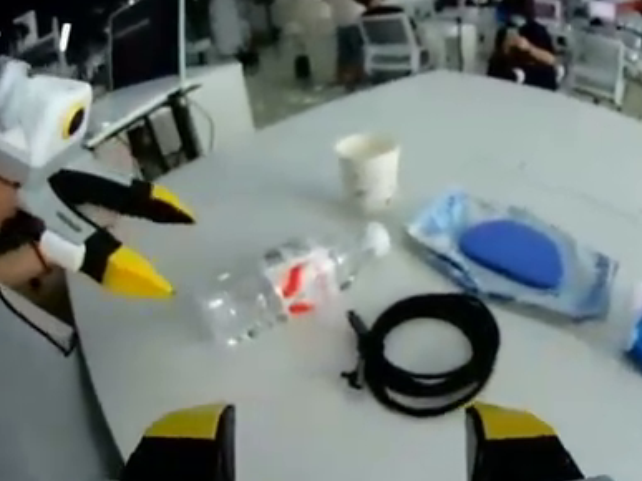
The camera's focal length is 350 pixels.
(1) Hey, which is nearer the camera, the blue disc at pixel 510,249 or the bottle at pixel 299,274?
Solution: Should be the bottle.
